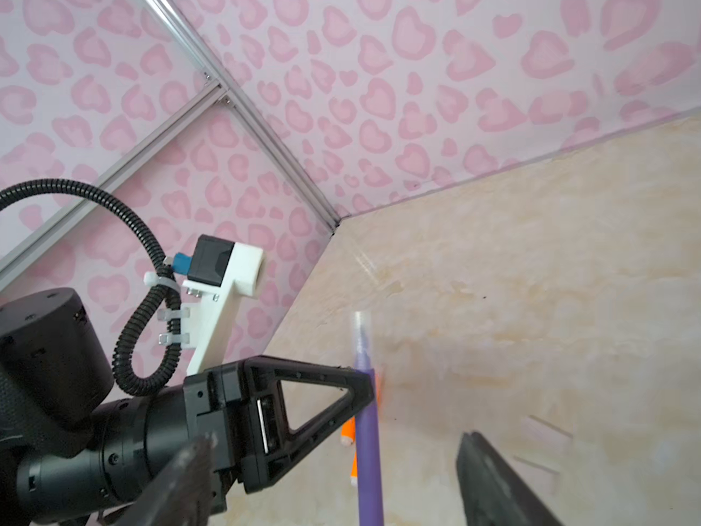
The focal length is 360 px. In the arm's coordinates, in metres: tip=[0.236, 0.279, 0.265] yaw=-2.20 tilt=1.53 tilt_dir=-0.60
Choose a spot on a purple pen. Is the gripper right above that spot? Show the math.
Purple pen: pixel (369, 470)
Where the gripper would land: below the image
Offset right in the image ~ -0.063 m
Offset up in the image ~ 0.073 m
Image right, in the arm's axes = (cos(yaw), sin(yaw)) = (cos(-2.20), sin(-2.20)) = (-0.589, -0.808)
Image up, in the arm's axes = (-sin(yaw), cos(yaw)) = (0.808, -0.589)
Move = offset right * image right + offset up * image up = -0.063 * (-0.589, -0.808) + 0.073 * (0.808, -0.589) = (0.096, 0.008) m
Target = tip + move = (0.236, 0.279) + (0.096, 0.008) = (0.332, 0.287) m
Distance to move = sqrt(0.096**2 + 0.008**2) = 0.096 m
Lined up (within 0.02 m)? 0.096 >= 0.02, so no
